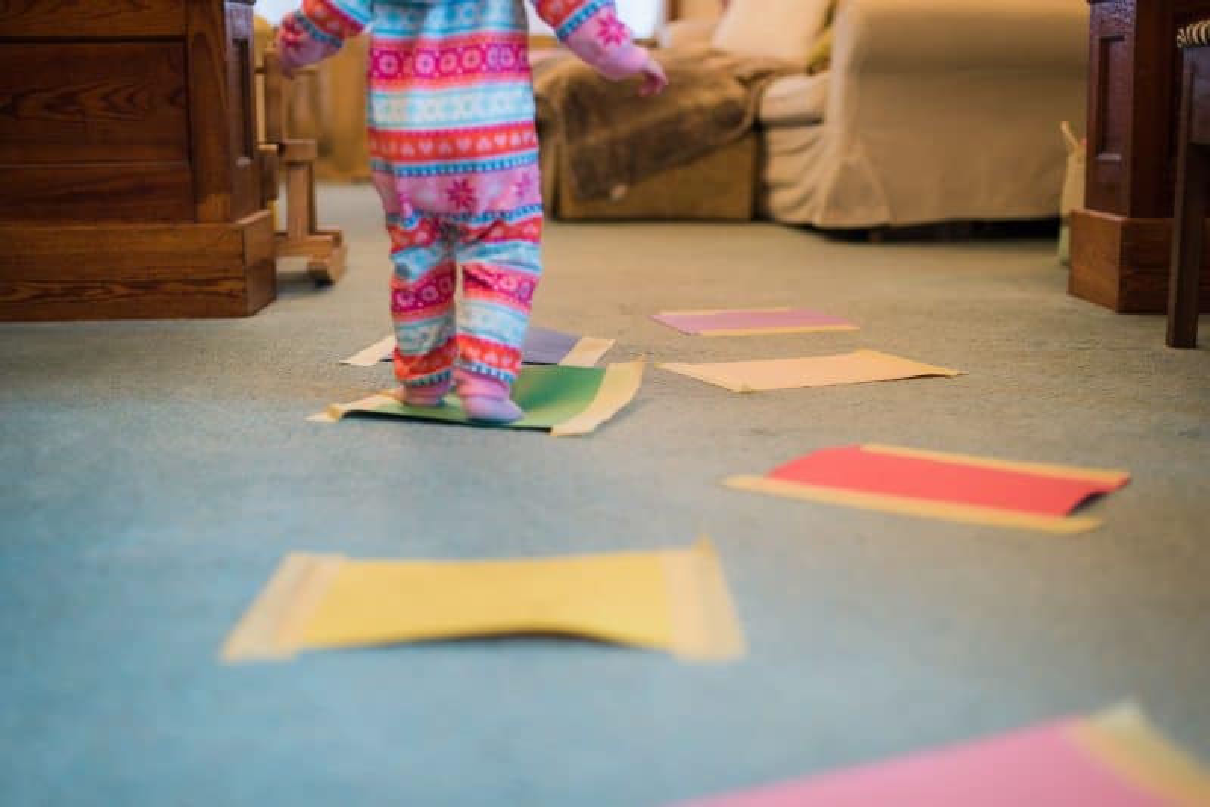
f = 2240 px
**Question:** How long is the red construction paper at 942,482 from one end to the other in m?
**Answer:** Physically, the red construction paper at 942,482 is about 0.28 meters in length.

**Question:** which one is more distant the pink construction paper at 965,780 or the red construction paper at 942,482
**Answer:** Between the pink construction paper at 965,780 and the red construction paper at 942,482, the greater distance from the camera belongs to the red construction paper.

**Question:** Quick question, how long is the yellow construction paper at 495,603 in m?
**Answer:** The actual length of the yellow construction paper at 495,603 is close to 0.33 meters.

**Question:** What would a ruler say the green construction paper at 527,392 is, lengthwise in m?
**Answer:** In the real world, the longest dimension of the green construction paper at 527,392 is about 0.25 meters.

